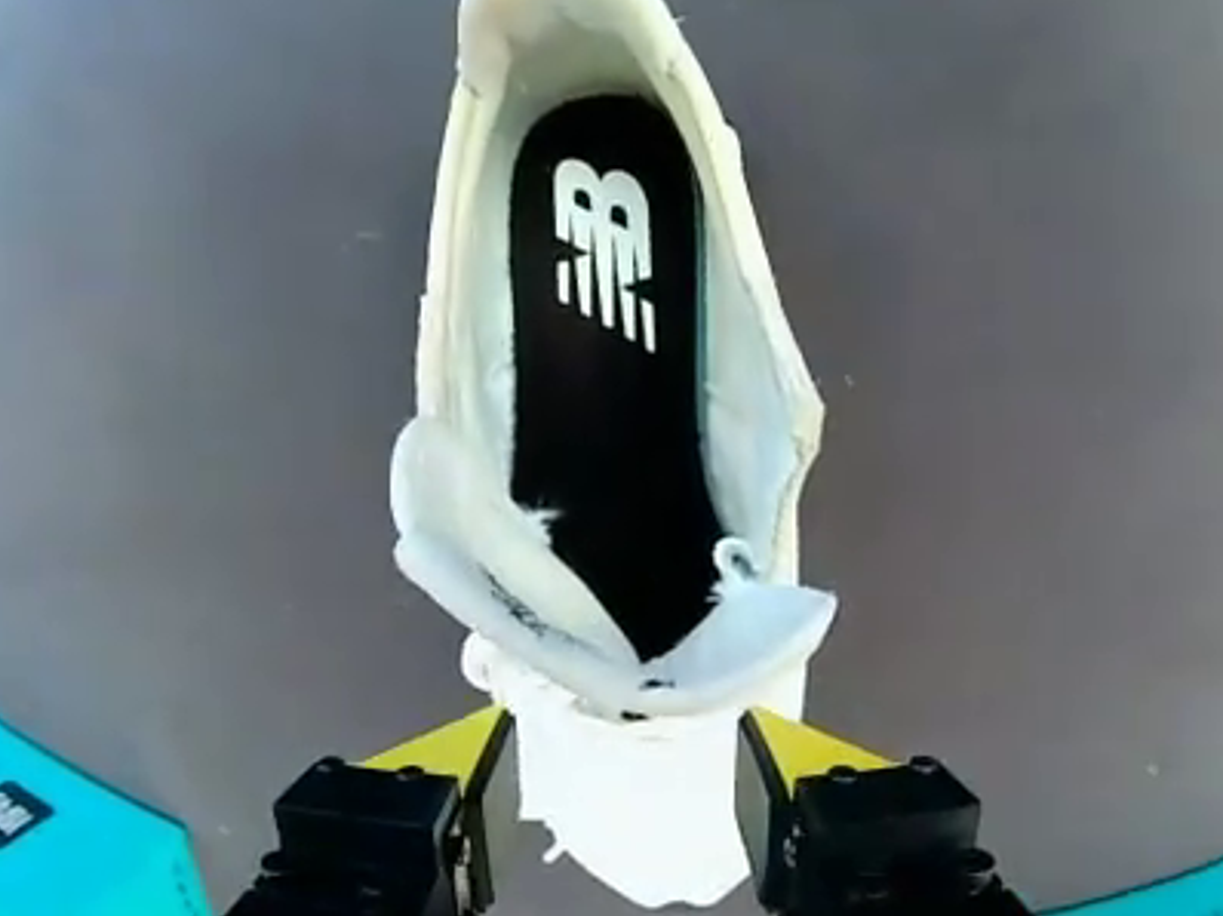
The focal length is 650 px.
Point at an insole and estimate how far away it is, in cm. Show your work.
Position in the image: (606, 179)
Edge pixels: (517, 383), (695, 372)
Span in the image = √((695 − 517)² + (383 − 372)²) = 178 px
Real span ≈ 5.4 cm
Distance = focal length × real span ÷ span in the image = 650 × 5.4 ÷ 178 = 19.7 cm
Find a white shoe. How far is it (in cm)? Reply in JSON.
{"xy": [597, 465], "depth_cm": 19.6}
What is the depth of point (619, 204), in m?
0.183
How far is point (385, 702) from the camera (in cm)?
24.3
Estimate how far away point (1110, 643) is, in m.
0.222
